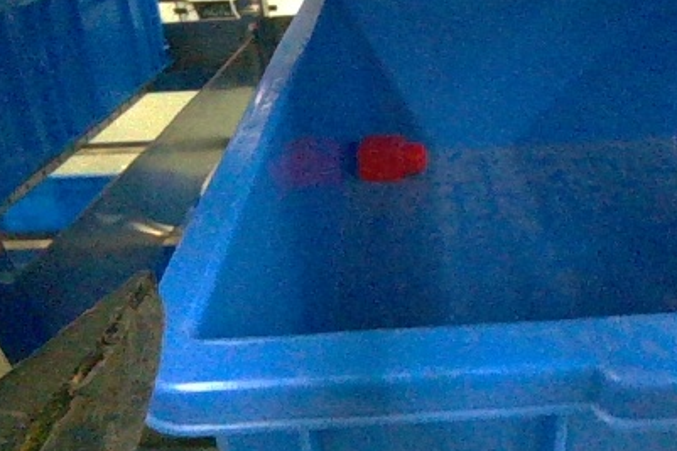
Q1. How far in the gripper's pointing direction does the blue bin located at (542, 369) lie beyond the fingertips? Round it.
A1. around 4 cm

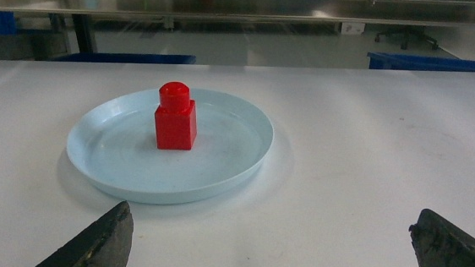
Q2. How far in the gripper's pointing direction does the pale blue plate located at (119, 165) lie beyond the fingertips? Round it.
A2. around 17 cm

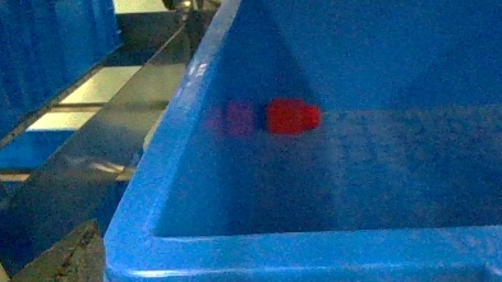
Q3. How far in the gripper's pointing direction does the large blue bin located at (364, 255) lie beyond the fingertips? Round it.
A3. around 4 cm

